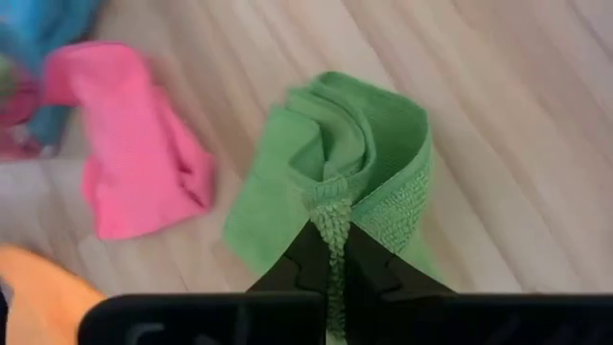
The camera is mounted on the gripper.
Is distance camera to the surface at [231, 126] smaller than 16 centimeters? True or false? False
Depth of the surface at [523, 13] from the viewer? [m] About 0.178 meters
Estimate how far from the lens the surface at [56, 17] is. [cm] About 28.6 centimeters
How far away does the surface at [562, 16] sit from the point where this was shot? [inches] About 6.7 inches
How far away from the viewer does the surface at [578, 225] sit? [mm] About 175 millimeters
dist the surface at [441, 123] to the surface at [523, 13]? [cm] About 7.5 centimeters
